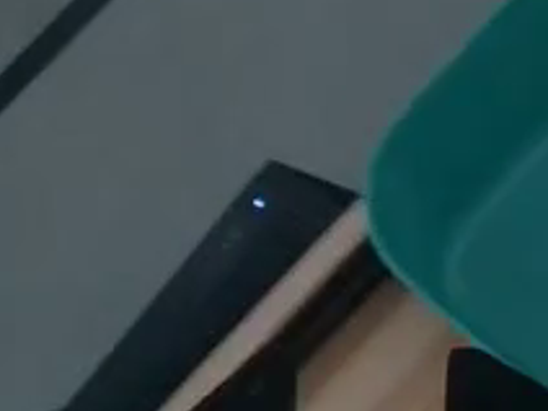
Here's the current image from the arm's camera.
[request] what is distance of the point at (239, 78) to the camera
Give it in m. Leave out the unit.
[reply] 1.52
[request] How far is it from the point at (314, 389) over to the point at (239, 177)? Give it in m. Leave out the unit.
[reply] 1.03
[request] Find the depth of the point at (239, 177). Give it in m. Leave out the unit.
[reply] 1.45
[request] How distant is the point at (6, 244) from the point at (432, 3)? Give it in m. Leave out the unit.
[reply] 0.87
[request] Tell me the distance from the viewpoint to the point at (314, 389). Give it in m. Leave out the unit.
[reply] 0.43
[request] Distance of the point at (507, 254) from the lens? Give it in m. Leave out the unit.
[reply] 0.43
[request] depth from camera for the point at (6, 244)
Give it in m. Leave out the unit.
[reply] 1.52
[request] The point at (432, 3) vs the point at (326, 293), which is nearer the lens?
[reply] point at (326, 293)
